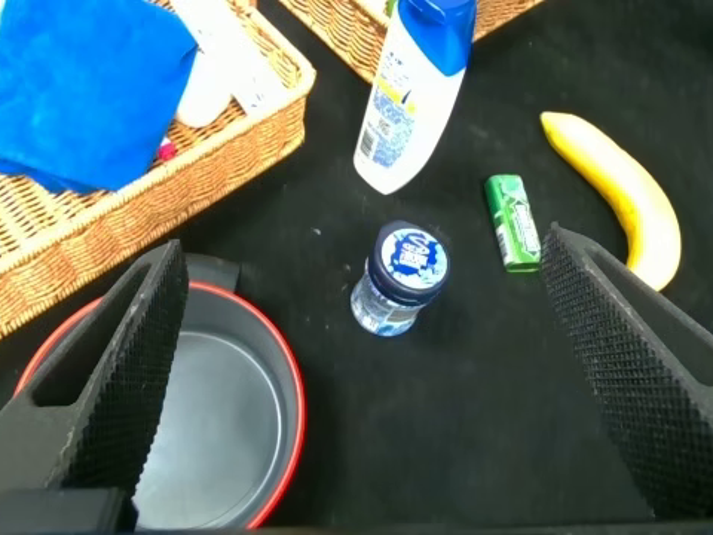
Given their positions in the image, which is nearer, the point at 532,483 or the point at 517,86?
the point at 532,483

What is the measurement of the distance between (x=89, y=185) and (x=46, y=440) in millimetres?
299

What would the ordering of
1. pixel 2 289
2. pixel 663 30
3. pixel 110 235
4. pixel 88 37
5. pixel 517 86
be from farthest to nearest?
1. pixel 663 30
2. pixel 517 86
3. pixel 88 37
4. pixel 110 235
5. pixel 2 289

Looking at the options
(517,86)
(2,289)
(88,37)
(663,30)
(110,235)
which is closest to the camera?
(2,289)

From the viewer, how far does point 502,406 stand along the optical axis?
0.339m

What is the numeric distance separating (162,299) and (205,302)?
191 millimetres

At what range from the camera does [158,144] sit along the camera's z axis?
343 mm

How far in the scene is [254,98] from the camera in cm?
36.8

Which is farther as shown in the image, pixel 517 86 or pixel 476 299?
pixel 517 86

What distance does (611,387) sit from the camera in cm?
10.5

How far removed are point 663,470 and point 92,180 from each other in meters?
0.342

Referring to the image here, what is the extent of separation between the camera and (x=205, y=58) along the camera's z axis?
365 mm

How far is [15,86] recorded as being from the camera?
0.317 m

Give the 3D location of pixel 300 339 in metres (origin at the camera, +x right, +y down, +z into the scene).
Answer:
(-0.039, 0.050, 0.331)

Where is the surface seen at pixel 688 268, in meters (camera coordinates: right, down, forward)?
(0.281, 0.001, 0.424)

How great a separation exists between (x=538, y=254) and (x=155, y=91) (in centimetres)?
31.4

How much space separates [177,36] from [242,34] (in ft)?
0.162

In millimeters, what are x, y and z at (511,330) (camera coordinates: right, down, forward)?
(115, 47, 366)

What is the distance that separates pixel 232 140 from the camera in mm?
328

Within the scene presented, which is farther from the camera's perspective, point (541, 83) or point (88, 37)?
point (541, 83)

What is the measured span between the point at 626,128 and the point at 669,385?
1.565 feet

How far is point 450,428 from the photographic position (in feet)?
1.066

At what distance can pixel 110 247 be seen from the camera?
0.312 meters
